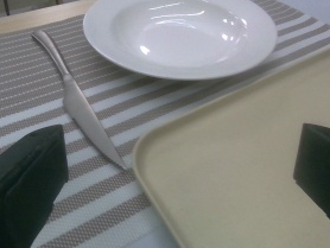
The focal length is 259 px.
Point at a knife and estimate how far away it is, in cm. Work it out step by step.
Location: (78, 101)
Opposite edges: (66, 109), (85, 97)
Apparent size = √((85 − 66)² + (109 − 97)²) = 22 px
True size ≈ 2.1 cm
Depth = focal length × true size / apparent size = 259 × 2.1 / 22 = 24.7 cm
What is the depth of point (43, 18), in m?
0.356
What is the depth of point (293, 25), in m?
0.351
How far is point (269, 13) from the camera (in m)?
0.372
